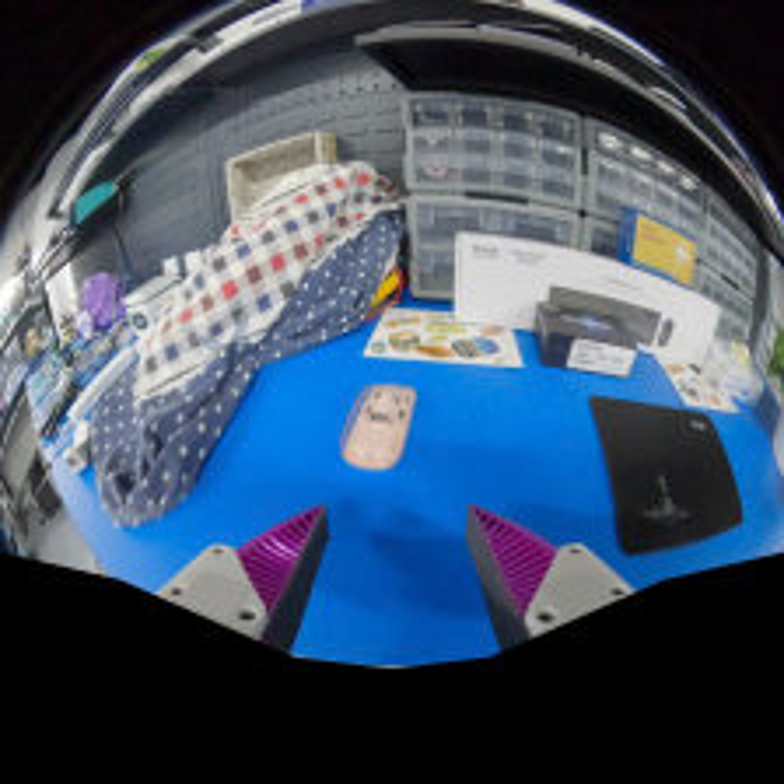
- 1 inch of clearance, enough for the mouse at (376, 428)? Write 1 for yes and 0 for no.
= 0
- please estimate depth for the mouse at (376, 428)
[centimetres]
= 28
